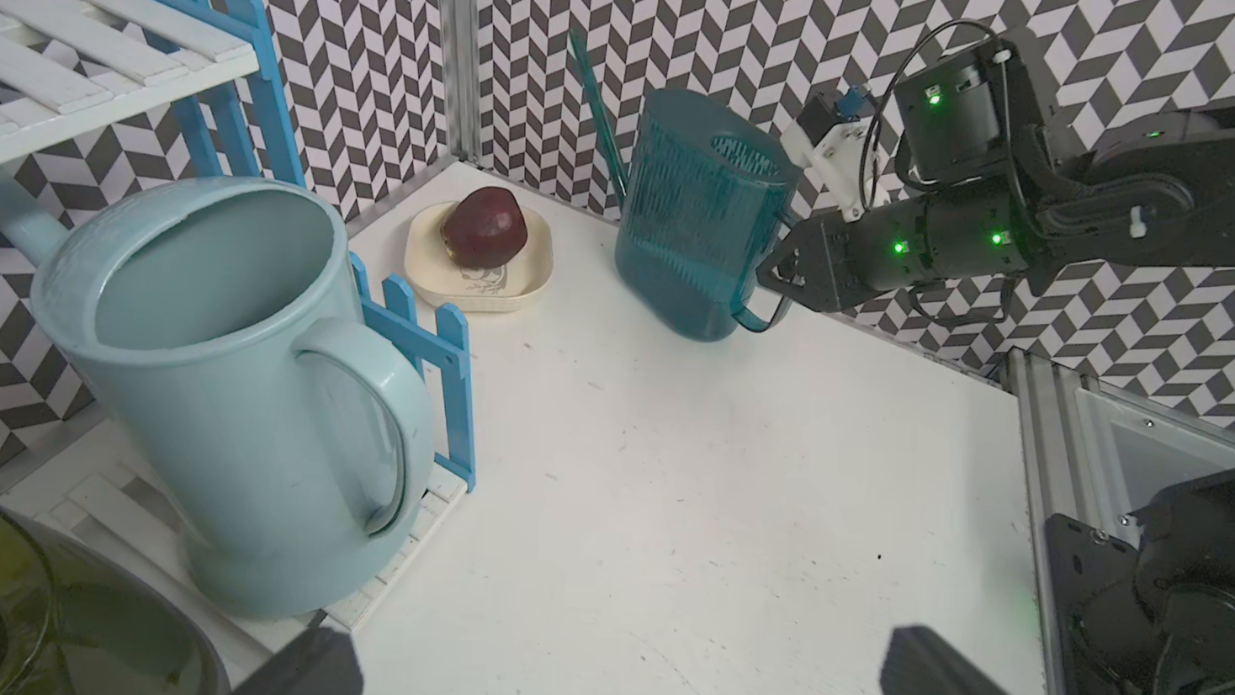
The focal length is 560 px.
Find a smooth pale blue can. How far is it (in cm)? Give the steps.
Position in the image: (195, 299)
Edge pixels: (142, 191), (372, 575)
Span in pixels = sqrt((372 - 142)^2 + (575 - 191)^2) = 448 px
Actual span: about 21.6 cm
Distance = focal length * actual span / span in pixels = 560 * 21.6 / 448 = 27.0 cm
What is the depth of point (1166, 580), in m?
0.317
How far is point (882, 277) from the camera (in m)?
0.383
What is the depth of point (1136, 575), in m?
0.336
